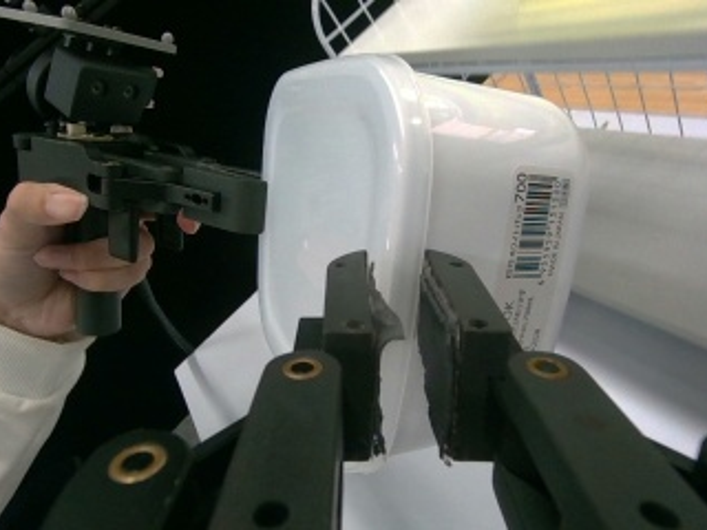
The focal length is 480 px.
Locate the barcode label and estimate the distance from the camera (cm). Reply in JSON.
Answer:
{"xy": [537, 237], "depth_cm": 15.4}

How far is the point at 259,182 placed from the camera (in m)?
0.204

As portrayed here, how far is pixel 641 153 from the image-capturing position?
1.233ft

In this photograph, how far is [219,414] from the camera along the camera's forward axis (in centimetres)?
48.0

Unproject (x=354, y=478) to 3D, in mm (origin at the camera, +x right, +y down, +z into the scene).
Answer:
(1, 156, 350)

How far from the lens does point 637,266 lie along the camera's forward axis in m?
0.317

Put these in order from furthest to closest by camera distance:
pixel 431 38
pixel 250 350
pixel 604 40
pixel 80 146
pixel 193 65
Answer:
pixel 193 65 → pixel 250 350 → pixel 431 38 → pixel 80 146 → pixel 604 40

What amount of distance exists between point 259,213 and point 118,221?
71mm

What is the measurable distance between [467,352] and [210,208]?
6.22 inches

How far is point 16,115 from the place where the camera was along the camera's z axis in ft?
3.106

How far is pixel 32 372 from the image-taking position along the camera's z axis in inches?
11.08

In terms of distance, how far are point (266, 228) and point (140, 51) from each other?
0.122m

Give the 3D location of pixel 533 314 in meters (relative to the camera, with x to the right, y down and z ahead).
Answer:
(0.061, 0.017, 0.163)

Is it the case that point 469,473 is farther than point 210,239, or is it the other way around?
point 210,239

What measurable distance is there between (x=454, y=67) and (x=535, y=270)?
0.143 meters

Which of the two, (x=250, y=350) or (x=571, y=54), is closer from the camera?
(x=571, y=54)

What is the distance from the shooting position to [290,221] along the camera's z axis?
0.612ft

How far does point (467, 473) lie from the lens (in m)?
0.305
